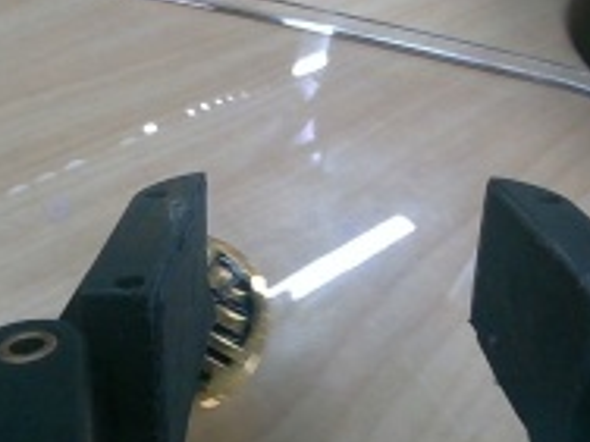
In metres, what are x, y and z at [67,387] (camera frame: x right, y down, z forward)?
(-0.021, 0.015, 0.063)

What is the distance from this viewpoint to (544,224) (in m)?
0.089

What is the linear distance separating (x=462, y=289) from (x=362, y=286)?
0.081 ft

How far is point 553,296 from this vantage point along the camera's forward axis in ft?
0.271

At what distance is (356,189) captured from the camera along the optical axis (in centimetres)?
18.0

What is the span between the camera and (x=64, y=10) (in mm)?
208

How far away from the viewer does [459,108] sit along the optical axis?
0.202 meters

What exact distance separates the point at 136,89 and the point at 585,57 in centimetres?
14.2

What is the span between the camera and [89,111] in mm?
186

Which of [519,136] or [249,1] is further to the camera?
[249,1]

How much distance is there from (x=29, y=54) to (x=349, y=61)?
0.095 m

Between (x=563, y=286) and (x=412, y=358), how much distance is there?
3.04 inches

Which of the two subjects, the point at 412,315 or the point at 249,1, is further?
the point at 249,1

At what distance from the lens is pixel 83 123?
183 millimetres

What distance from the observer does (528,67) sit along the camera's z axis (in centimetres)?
21.6

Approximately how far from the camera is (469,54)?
0.217 m

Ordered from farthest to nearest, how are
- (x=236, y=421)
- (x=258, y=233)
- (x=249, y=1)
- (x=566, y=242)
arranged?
(x=249, y=1) → (x=258, y=233) → (x=236, y=421) → (x=566, y=242)

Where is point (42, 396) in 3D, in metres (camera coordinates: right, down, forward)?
(-0.023, 0.016, 0.062)

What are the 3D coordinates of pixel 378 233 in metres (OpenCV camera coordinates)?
(0.021, 0.003, 0.173)

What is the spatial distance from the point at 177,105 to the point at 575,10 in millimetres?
135

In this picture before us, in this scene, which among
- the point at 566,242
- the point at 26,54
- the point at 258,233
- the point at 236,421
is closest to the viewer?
the point at 566,242

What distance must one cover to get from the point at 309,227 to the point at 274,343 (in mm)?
33

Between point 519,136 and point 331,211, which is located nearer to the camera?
point 331,211
